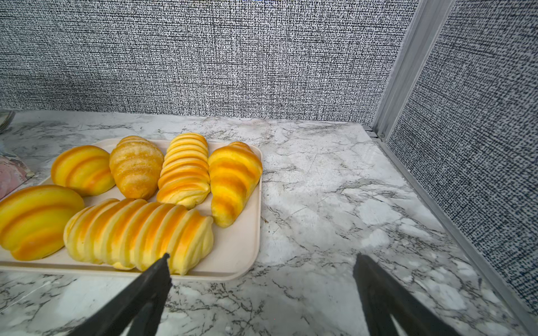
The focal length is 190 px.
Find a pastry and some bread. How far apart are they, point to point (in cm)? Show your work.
Pastry: pixel (183, 181), depth ≈ 23.7 cm
Bread: pixel (236, 169), depth ≈ 24.8 cm
Gap across the image ≈ 6.5 cm
Depth gap = 24.8 - 23.7 = 1.1 cm
Total distance = sqrt(gap across the image^2 + depth gap^2) = sqrt(6.5^2 + 1.1^2) = 6.6 cm
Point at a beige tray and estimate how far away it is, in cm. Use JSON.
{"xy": [228, 261], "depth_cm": 20.0}
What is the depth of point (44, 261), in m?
0.195
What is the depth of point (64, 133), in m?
0.392
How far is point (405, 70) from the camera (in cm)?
40.4
